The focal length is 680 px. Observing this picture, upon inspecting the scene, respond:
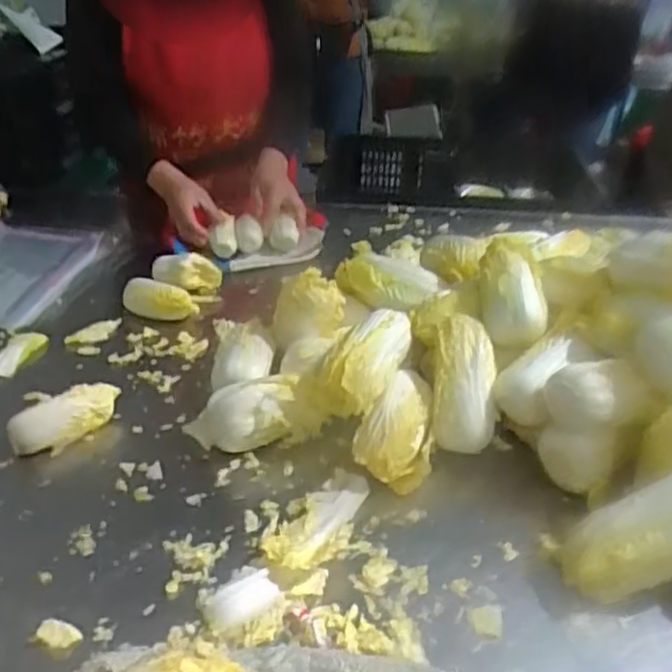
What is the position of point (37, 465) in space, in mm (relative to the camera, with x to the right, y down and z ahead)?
(-326, 142, 748)

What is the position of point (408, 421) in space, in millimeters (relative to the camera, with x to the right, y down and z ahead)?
(77, 90, 721)

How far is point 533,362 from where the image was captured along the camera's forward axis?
73.4 cm

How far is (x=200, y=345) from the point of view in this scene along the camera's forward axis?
0.932 meters

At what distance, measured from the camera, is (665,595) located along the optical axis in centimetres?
60.2

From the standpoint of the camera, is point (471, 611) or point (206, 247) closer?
point (471, 611)

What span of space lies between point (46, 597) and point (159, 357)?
14.89 inches

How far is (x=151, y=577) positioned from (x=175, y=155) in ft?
2.958

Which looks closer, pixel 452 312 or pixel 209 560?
pixel 209 560

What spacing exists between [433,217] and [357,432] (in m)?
0.730

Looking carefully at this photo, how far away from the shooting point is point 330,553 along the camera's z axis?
62.5 cm

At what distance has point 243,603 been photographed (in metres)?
0.590

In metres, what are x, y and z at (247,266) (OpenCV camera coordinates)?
(-0.150, -0.117, 1.163)

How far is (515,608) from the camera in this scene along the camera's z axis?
0.607 meters

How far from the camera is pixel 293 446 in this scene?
30.53 inches

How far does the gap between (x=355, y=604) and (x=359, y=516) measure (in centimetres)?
10.5

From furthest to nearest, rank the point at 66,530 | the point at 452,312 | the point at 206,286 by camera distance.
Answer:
the point at 206,286, the point at 452,312, the point at 66,530

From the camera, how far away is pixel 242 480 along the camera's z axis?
0.730 metres

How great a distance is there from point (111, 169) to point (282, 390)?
2.920ft

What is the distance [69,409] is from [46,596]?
230 mm

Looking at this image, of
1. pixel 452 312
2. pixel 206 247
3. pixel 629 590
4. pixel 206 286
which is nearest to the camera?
pixel 629 590

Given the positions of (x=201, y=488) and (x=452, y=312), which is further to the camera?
(x=452, y=312)

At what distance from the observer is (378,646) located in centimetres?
55.9
